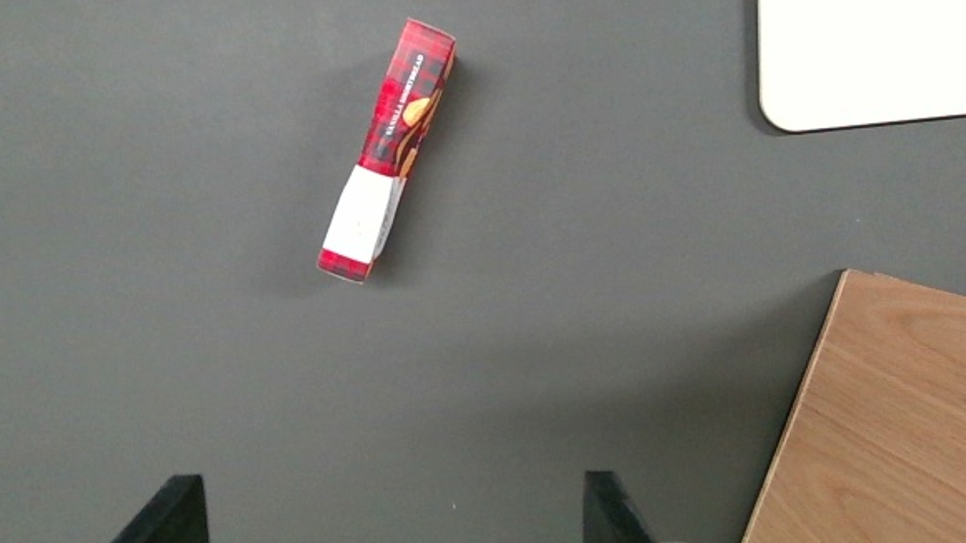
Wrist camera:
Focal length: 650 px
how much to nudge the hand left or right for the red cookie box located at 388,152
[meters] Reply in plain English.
Relative to the jaws, the side-to-side position of the red cookie box located at 388,152 is 0.024 meters to the left.
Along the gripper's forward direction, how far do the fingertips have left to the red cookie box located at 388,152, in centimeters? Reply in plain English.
The along-axis distance from the fingertips to the red cookie box located at 388,152 works out to 36.0 centimeters.
